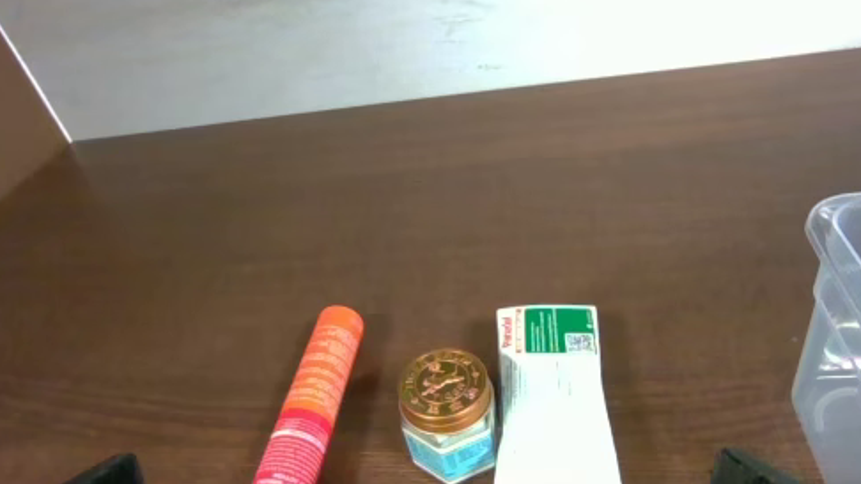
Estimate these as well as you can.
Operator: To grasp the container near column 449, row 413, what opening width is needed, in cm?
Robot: 3.9
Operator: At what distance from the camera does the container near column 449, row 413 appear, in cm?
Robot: 23.5
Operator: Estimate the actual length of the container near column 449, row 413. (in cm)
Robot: 6.1
